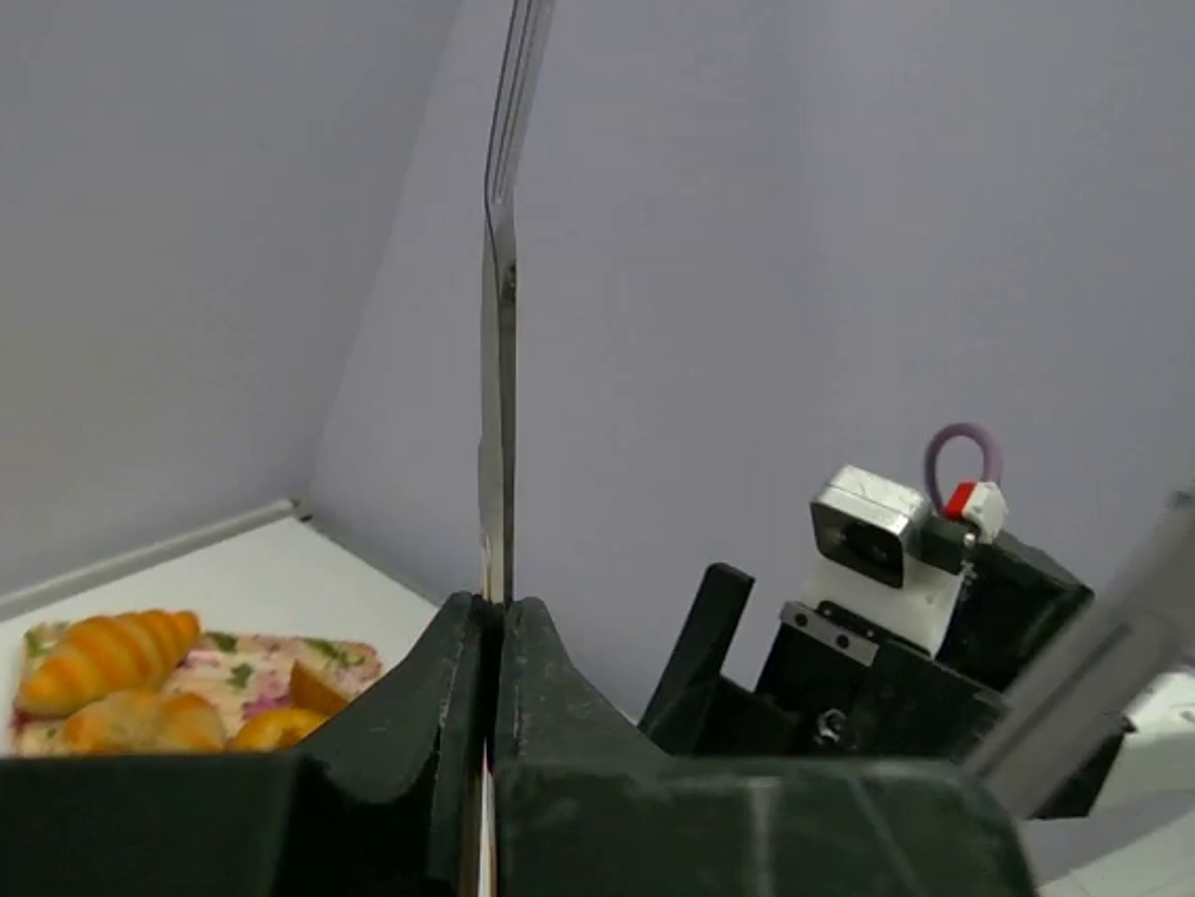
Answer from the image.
1. From end to end, how long is the bread at [130, 650]?
135 mm
2. Okay, the bread at [130, 650] versus the floral tray: which one's closer to the camera?
The bread
